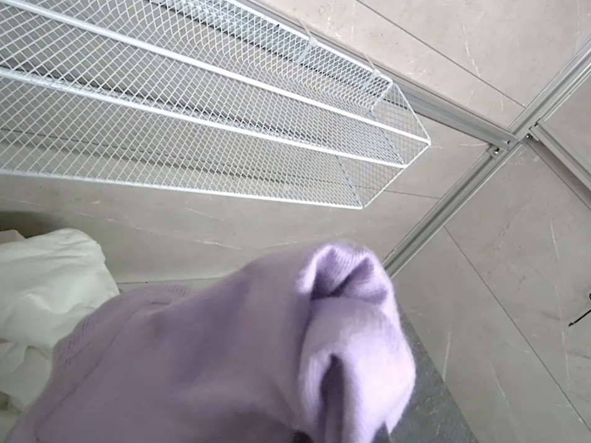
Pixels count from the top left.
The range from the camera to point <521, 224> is 32.5 inches.
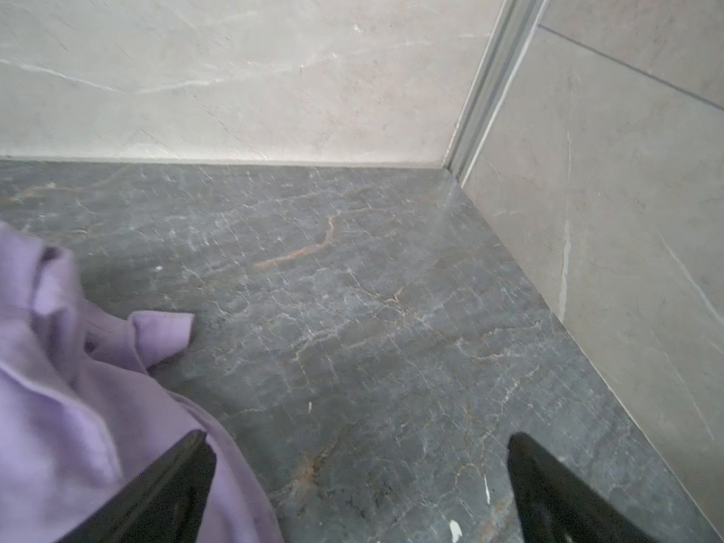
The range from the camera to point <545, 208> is 15.1 inches.
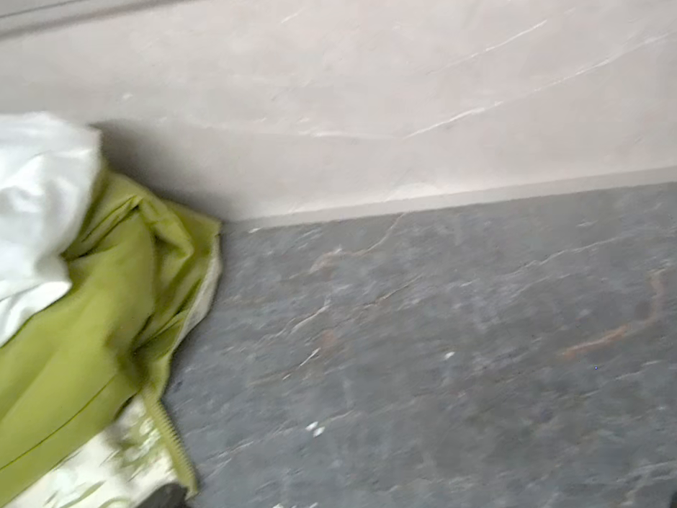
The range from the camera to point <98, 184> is 18.7 inches.
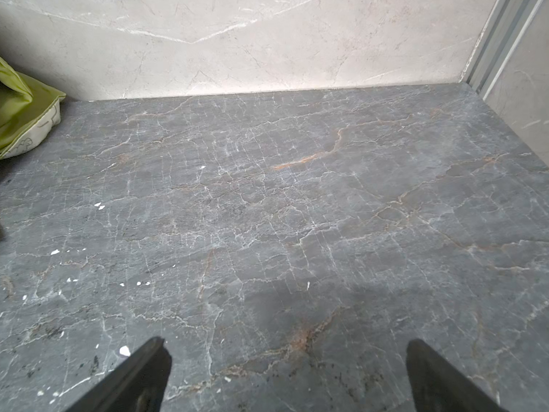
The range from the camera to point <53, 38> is 14.7 inches.
